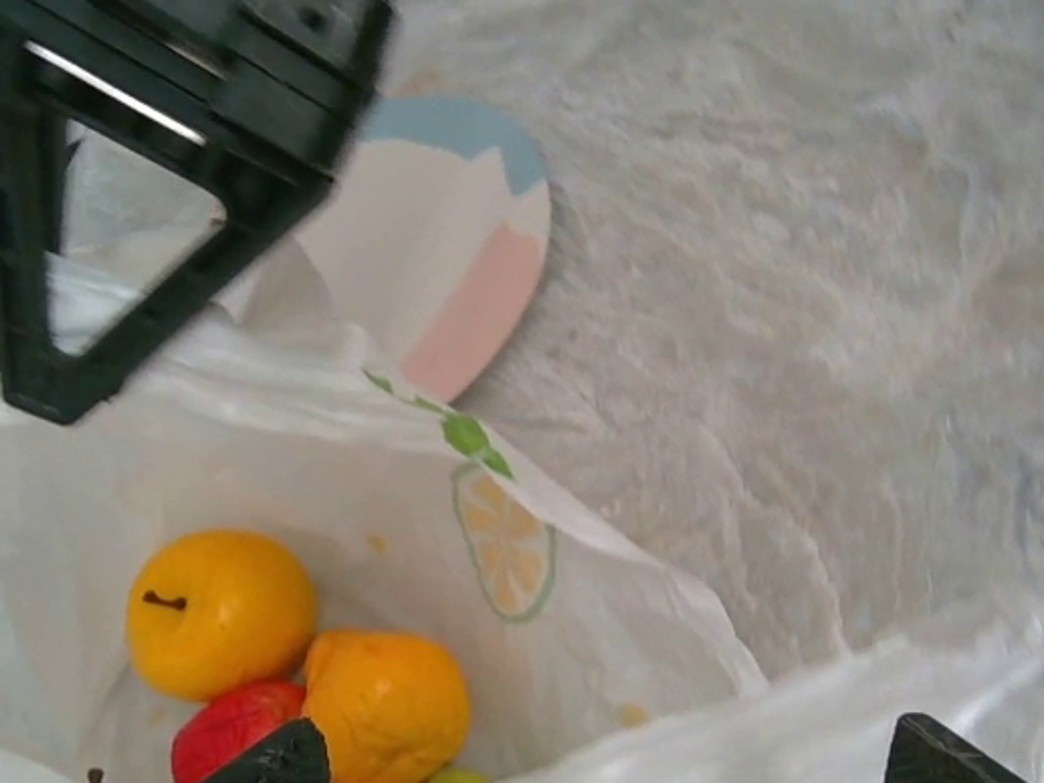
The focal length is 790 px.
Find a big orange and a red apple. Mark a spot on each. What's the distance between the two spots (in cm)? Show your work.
Big orange: pixel (388, 707), depth ≈ 29.4 cm
Red apple: pixel (245, 715), depth ≈ 31.6 cm
Gap in the image plane ≈ 6.4 cm
Depth gap = 31.6 - 29.4 = 2.2 cm
Distance = sqrt(gap in the image plane^2 + depth gap^2) = sqrt(6.4^2 + 2.2^2) = 6.8 cm
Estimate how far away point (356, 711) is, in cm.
29.2
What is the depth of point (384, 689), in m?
0.295
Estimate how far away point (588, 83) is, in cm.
46.3
